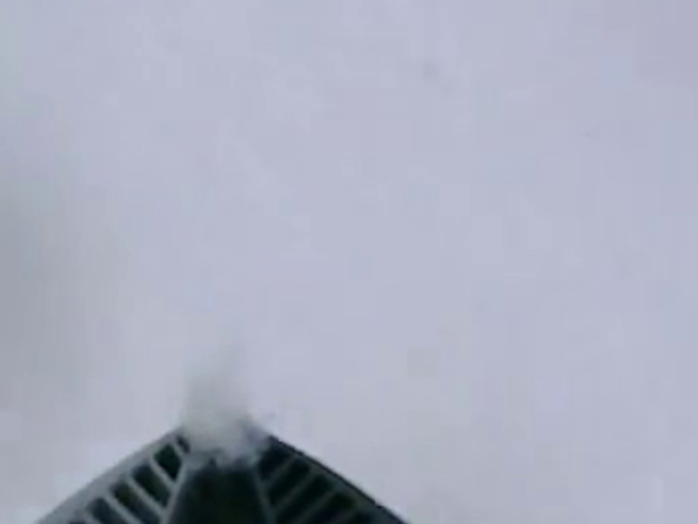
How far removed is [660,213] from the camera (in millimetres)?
224

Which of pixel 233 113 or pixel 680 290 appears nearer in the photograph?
pixel 233 113

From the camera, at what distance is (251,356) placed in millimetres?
184

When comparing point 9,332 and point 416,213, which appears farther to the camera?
point 416,213

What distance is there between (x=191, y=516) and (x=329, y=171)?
0.104 metres

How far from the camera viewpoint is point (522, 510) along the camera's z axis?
19.4cm

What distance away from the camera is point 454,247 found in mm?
205

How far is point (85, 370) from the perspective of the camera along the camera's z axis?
0.565 ft

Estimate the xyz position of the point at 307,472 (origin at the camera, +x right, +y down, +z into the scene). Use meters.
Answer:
(-0.005, 0.027, 0.115)

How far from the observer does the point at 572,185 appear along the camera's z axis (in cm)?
21.8

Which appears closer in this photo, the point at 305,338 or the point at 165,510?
the point at 165,510

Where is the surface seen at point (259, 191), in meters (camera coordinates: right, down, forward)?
(-0.019, -0.015, 0.193)

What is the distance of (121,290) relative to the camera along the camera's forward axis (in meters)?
0.179

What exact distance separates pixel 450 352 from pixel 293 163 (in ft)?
0.174

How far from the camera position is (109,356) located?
0.572ft

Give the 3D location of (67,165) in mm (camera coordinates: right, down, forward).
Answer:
(-57, -20, 182)

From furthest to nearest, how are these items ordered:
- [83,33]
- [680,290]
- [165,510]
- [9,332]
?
[680,290] > [83,33] > [9,332] > [165,510]

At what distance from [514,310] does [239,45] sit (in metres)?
0.085

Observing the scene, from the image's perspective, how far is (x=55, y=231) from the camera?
17.7 centimetres

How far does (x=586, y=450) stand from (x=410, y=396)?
1.65 inches

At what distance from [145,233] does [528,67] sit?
10.2 cm

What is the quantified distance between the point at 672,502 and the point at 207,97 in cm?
13.5

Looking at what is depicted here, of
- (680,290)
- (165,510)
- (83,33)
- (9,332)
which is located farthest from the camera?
(680,290)
